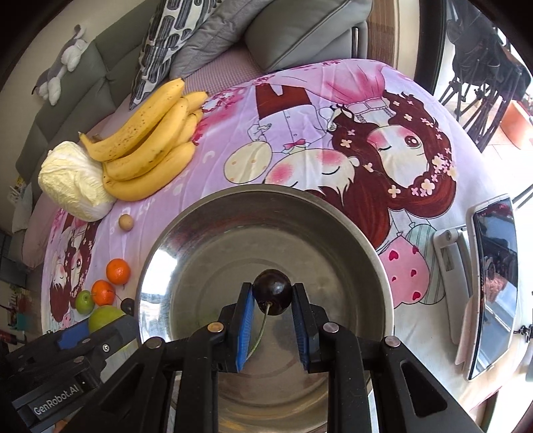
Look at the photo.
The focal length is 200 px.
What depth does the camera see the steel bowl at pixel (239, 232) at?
The depth is 20.1 cm.

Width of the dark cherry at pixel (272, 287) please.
I'd put it at 2.2 cm.

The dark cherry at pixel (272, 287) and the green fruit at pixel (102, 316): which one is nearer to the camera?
The closer one is the dark cherry.

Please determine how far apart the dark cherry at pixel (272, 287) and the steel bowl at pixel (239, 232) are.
My estimate is 10.2 cm.

